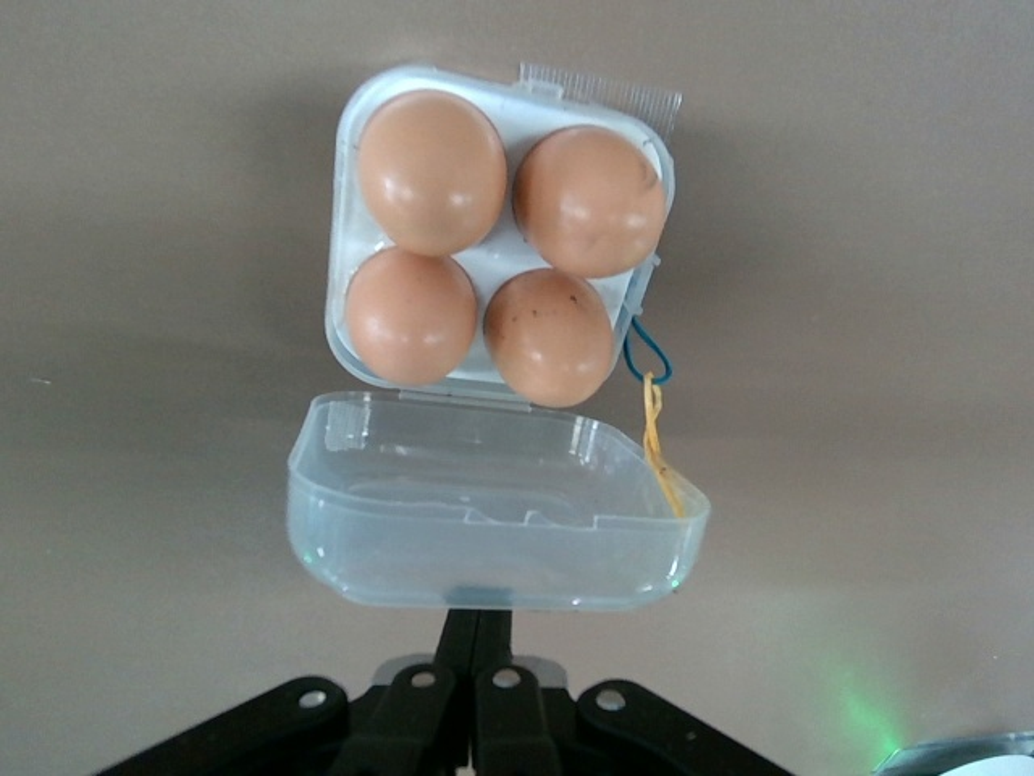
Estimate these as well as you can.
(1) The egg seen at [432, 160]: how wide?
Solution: 4.2 cm
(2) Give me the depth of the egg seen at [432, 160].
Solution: 16.8 cm
